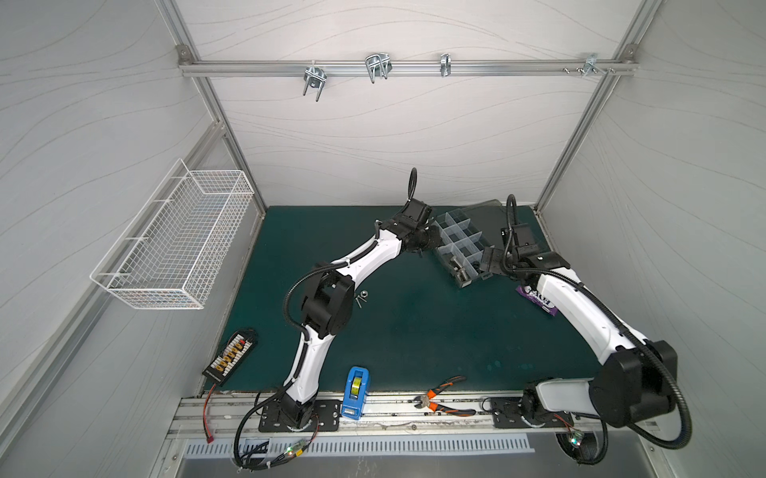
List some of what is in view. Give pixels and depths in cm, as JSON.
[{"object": "screwdriver bit set case", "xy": [241, 341], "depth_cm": 86.2}]
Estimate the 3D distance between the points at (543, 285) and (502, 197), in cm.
77.1
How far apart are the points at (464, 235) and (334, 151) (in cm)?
56.9
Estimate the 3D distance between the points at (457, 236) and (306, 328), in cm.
73.4
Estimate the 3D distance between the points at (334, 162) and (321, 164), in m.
0.048
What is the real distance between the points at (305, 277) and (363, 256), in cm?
13.2
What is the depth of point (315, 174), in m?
1.151
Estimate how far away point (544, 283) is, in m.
0.566
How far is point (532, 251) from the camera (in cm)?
65.4
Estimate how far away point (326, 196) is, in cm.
123.4
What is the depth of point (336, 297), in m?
0.541
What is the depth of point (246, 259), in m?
1.133
